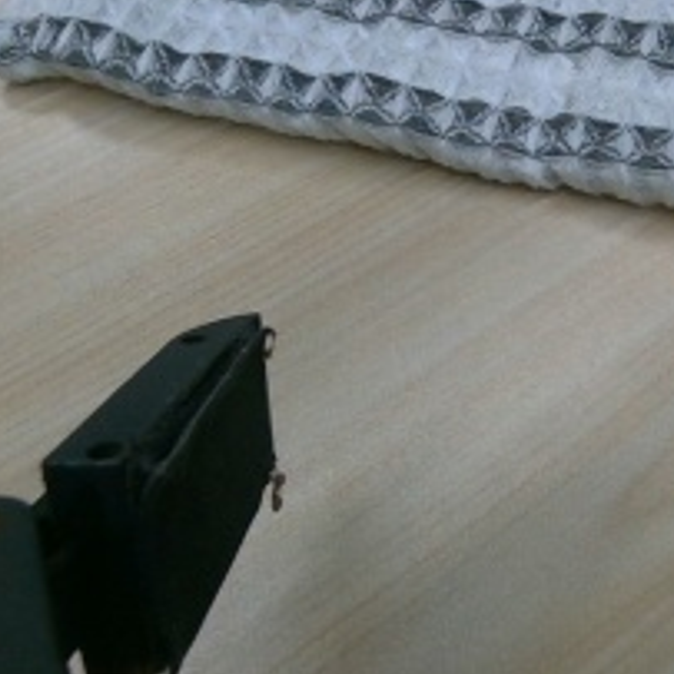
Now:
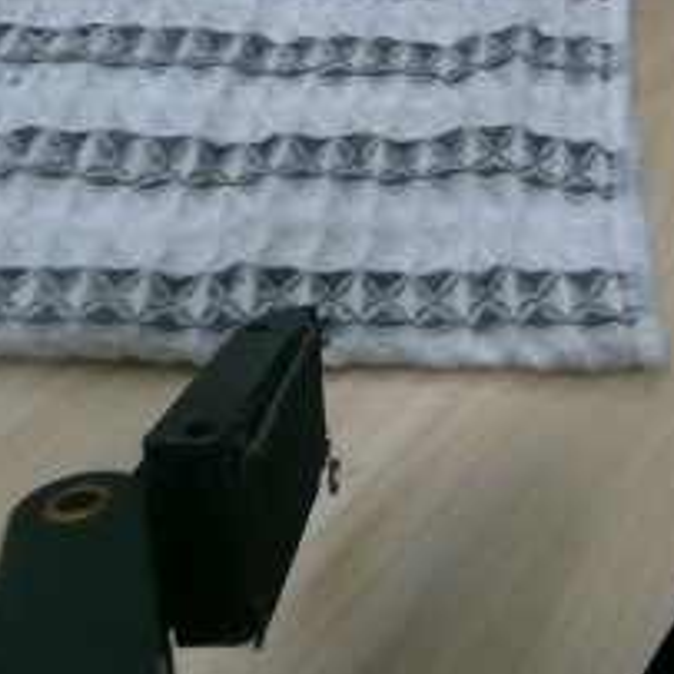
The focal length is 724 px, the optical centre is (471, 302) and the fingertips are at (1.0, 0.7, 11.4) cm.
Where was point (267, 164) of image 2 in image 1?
out of view
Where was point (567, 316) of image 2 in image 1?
out of view
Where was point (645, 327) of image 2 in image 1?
out of view
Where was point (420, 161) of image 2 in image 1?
out of view
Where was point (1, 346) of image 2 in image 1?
[603, 183]
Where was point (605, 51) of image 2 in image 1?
out of view
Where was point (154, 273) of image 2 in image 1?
out of view
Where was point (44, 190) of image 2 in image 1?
[613, 66]
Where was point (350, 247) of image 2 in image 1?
out of view
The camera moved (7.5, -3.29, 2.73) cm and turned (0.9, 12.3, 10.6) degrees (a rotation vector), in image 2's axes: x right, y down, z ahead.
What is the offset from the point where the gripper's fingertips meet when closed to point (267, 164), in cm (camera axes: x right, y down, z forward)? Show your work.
In image 1: out of view, so can't triangulate
Depth by eye ≈ 15.6 cm
Right of the camera = (x - centre x) × depth / focal length = (267 - 471) × 15.6 / 724 = -4.4 cm
Down from the camera = (y - centre y) × depth / focal length = (164 - 302) × 15.6 / 724 = -3.0 cm
Offset = (right, down, depth) - fingertips = (-4.4, -3.0, 15.6) - (1.0, 0.7, 11.4) = (-5.4, -3.7, 4.2) cm
Would the fingertips close on that exact spot? no
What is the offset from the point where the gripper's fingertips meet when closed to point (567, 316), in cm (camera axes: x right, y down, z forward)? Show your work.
In image 1: out of view, so can't triangulate
Depth by eye ≈ 14.3 cm
Right of the camera = (x - centre x) × depth / focal length = (567 - 471) × 14.3 / 724 = 1.9 cm
Down from the camera = (y - centre y) × depth / focal length = (316 - 302) × 14.3 / 724 = 0.3 cm
Offset = (right, down, depth) - fingertips = (1.9, 0.3, 14.3) - (1.0, 0.7, 11.4) = (0.9, -0.4, 2.9) cm
Would the fingertips close on that exact spot? no
